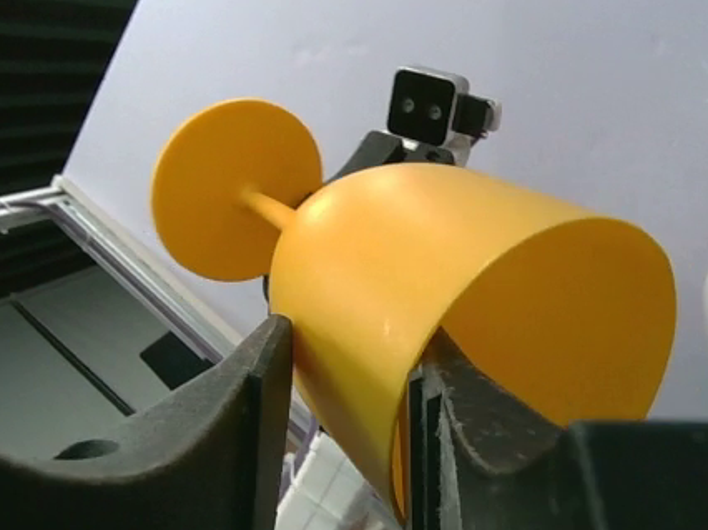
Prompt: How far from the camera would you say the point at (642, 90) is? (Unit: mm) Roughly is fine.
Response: Looks like 617 millimeters.

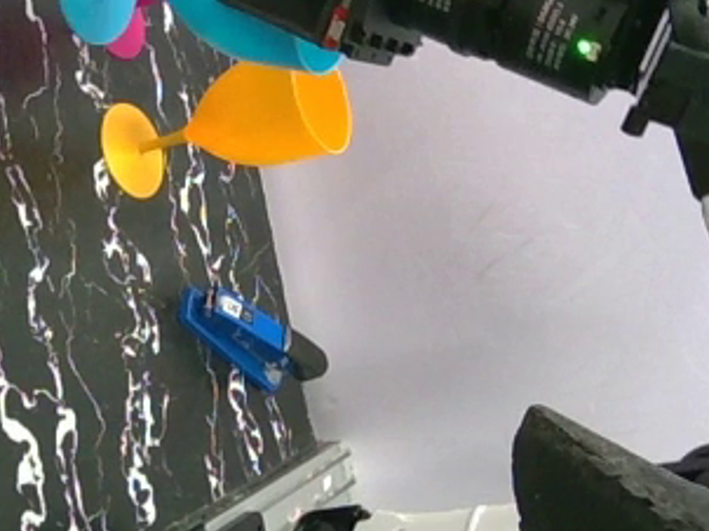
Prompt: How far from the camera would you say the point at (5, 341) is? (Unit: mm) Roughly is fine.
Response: Looks like 546 millimeters.

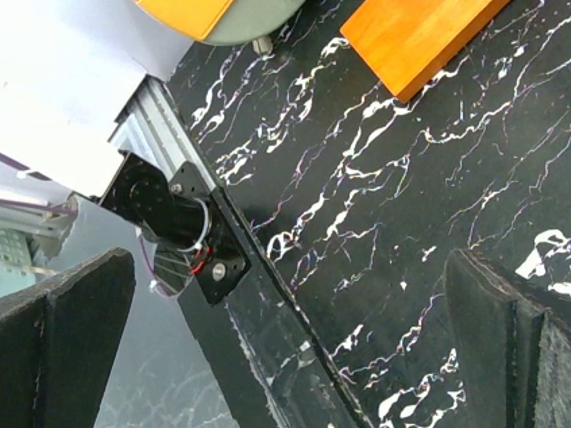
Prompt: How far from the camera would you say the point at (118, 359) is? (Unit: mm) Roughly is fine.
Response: Looks like 701 millimeters.

